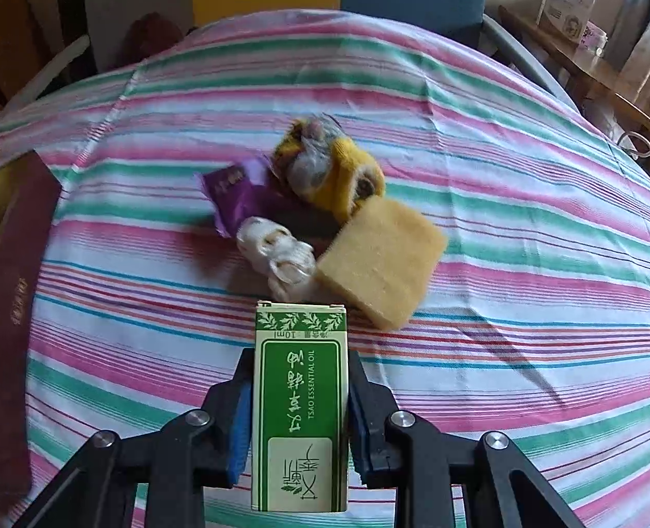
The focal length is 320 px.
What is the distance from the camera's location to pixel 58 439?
0.120m

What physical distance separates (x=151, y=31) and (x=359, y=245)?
2.721 feet

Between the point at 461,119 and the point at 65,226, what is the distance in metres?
0.381

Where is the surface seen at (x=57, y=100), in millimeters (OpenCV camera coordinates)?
(-394, -256, 301)

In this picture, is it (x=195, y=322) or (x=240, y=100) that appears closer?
(x=195, y=322)

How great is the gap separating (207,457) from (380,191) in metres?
0.179

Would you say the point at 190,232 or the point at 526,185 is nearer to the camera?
the point at 190,232

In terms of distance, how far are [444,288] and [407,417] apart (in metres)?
0.131

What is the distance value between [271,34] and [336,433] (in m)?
0.360

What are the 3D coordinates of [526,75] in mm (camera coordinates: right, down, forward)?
(399, -363, 443)

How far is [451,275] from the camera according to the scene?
0.199 meters

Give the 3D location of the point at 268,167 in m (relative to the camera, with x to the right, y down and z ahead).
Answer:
(-0.035, -0.062, 0.195)

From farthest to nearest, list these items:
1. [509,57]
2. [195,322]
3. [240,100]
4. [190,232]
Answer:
[509,57] → [240,100] → [190,232] → [195,322]

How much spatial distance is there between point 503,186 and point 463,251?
0.091m

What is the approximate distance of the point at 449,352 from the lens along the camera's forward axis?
0.174 m

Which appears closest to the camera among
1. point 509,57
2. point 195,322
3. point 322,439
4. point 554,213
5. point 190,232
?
point 322,439

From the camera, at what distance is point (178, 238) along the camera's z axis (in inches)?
7.83

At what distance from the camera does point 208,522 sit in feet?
0.380

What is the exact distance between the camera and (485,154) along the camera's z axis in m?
0.260

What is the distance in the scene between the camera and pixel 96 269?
181mm

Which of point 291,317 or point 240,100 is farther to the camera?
point 240,100

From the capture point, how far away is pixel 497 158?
10.21 inches

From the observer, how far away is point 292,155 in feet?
0.585
